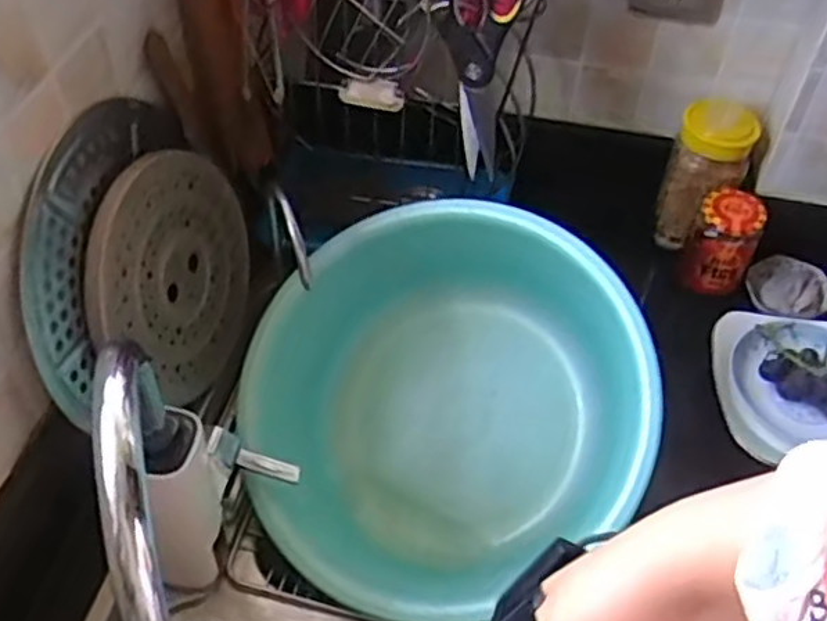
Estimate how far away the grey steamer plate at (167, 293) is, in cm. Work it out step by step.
Opposite edges: (178, 149), (165, 401)
True size ≈ 22.9 cm
Size in the image = √((178 - 165)² + (401 - 149)²) = 252 px
Focal length ≈ 830 px
Depth = focal length × true size / size in the image = 830 × 22.9 / 252 = 75.4 cm
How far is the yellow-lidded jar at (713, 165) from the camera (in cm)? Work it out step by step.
Opposite edges: (726, 99), (676, 250)
True size ≈ 17.4 cm
Size in the image = √((726 - 676)² + (250 - 99)²) = 159 px
Depth = focal length × true size / size in the image = 830 × 17.4 / 159 = 90.8 cm
